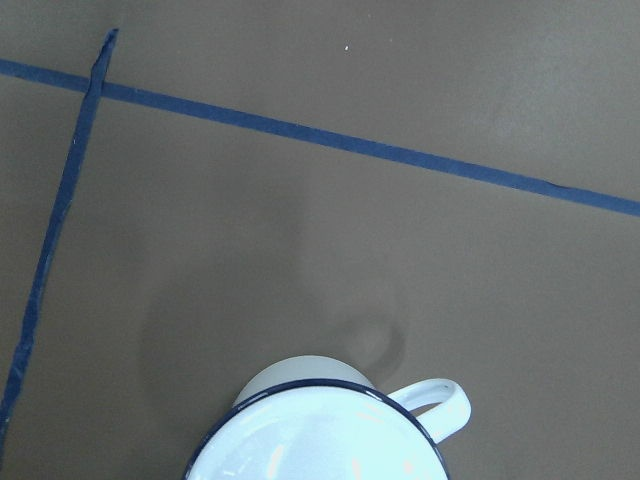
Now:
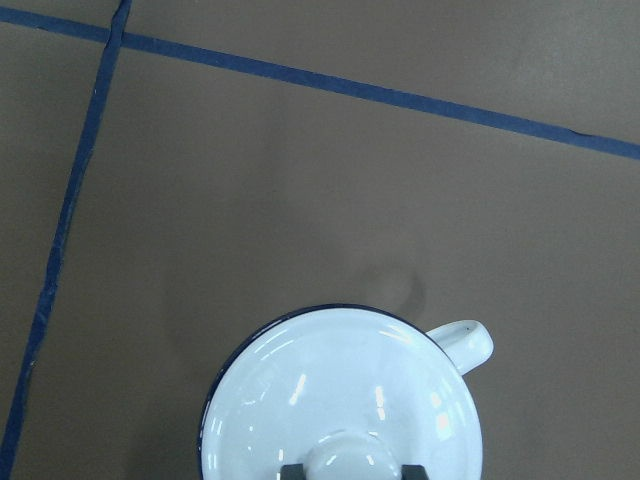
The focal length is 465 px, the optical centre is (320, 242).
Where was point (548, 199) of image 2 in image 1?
[527, 251]
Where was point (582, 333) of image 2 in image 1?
[560, 383]
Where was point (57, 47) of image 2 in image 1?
[35, 96]
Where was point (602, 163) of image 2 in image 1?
[579, 215]
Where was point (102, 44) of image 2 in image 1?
[81, 93]
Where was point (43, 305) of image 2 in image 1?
[19, 361]
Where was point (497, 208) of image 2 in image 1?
[477, 260]
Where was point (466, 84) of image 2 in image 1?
[447, 137]
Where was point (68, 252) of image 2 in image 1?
[45, 306]
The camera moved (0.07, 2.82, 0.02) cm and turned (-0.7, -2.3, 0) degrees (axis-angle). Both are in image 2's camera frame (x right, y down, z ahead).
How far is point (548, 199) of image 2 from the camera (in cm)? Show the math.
Same point in image 1: (527, 251)
Lens distortion: small
With the camera's turn undone = (527, 251) rotated by (0.7, 2.3, 0) degrees = (550, 245)
Parallax in y = 245 - 199 = 46 px
Pixels from centre = 245 - 242 = 3 px
Depth = (focal length · move down - pixels from centre · move ahead) / parallax = (465 · 2.82 - 3 · 0.02) / 46 = (1311.3 - 0.06) / 46 = 1311.24 / 46 = 28.5 cm
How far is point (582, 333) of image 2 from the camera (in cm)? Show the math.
Same point in image 1: (560, 383)
Lens distortion: small
With the camera's turn undone = (560, 383) rotated by (0.7, 2.3, 0) degrees = (583, 380)
Parallax in y = 380 - 333 = 47 px
Pixels from centre = 380 - 242 = 138 px
Depth = (focal length · move down - pixels from centre · move ahead) / parallax = (465 · 2.82 - 138 · 0.02) / 47 = (1311.3 - 2.76) / 47 = 1308.54 / 47 = 27.8 cm
